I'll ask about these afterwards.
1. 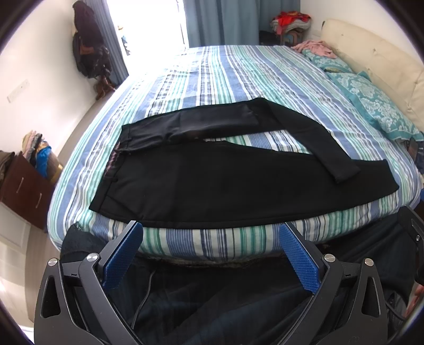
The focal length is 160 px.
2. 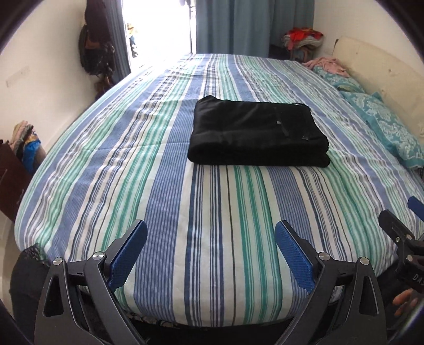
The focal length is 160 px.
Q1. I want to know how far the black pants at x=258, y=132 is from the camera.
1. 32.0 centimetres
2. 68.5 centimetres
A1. 1. 32.0 centimetres

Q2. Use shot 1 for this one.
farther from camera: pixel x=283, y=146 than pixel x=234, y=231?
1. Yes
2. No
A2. 1. Yes

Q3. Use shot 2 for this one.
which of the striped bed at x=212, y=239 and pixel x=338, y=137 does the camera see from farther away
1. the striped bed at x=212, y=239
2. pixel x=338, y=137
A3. 2. pixel x=338, y=137

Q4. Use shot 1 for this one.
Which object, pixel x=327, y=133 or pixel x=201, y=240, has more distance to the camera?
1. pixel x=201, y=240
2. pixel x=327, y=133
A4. 2. pixel x=327, y=133

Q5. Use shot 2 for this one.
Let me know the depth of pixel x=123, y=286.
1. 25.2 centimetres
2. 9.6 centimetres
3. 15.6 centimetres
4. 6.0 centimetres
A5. 3. 15.6 centimetres

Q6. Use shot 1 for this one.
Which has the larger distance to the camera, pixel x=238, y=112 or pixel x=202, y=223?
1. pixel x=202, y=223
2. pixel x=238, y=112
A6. 2. pixel x=238, y=112

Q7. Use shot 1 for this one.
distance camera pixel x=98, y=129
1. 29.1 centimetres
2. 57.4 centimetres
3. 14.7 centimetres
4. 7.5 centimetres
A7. 2. 57.4 centimetres

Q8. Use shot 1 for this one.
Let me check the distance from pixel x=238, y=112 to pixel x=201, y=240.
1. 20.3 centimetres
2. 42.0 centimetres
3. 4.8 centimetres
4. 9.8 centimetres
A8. 2. 42.0 centimetres

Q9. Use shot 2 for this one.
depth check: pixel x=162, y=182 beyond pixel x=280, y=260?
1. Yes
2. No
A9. 1. Yes

